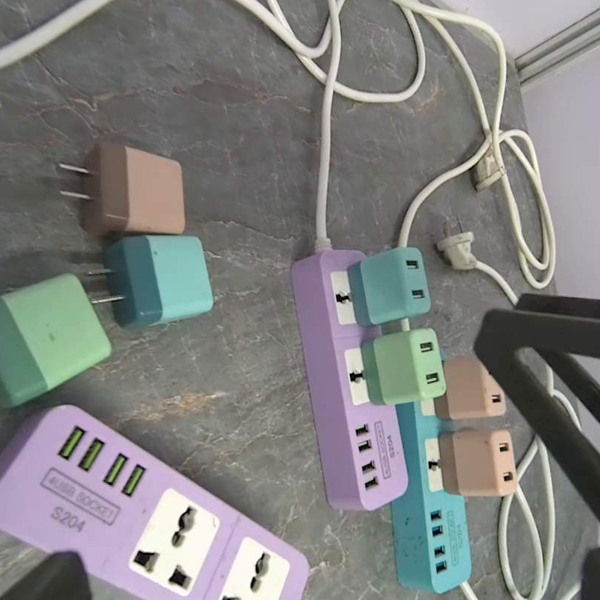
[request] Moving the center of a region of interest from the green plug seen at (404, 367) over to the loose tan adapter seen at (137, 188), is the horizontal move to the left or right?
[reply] left
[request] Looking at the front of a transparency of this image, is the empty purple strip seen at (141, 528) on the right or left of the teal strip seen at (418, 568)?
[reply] left
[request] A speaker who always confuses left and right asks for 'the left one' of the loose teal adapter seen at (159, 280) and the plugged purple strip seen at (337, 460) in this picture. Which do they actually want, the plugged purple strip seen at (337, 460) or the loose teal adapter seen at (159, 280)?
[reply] the plugged purple strip
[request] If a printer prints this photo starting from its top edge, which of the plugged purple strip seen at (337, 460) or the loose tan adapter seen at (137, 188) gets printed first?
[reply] the loose tan adapter
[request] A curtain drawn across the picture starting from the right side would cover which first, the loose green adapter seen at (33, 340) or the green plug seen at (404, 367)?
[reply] the green plug
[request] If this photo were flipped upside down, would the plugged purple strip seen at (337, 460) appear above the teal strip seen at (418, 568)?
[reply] no
